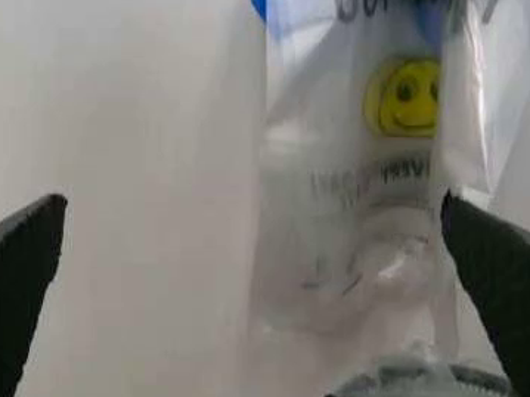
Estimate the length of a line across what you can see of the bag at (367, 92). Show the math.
Physical size ≈ 20.1 cm
Endpoints: (267, 92), (525, 93)
Apparent size = √((525 − 267)² + (93 − 92)²) = 258 px
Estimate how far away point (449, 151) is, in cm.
39.3
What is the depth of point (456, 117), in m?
0.39
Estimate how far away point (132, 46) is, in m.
0.45
